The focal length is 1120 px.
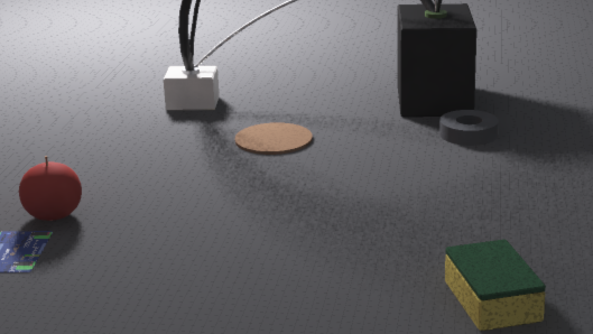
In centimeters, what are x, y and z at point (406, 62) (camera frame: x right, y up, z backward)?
(13.7, 13.1, -138.8)

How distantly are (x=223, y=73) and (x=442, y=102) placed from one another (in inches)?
13.87

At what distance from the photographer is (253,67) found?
5.320 feet

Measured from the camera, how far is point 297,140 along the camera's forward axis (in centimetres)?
134.6

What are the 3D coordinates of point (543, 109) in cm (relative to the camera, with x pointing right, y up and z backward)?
(31.9, 7.5, -143.0)

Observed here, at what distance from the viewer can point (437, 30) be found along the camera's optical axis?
4.496ft

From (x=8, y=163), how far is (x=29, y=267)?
0.900 feet

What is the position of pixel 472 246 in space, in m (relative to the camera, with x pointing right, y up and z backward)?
(0.160, -0.072, -1.012)

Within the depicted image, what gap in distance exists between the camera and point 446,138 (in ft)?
4.393

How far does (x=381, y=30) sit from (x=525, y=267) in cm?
86.3

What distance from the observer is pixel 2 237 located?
3.744ft

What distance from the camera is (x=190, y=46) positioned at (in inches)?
57.02

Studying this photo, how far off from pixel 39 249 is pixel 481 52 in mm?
802

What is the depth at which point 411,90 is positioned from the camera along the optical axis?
1.403 metres

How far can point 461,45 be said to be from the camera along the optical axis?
4.515 ft

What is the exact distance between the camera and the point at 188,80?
4.748 ft
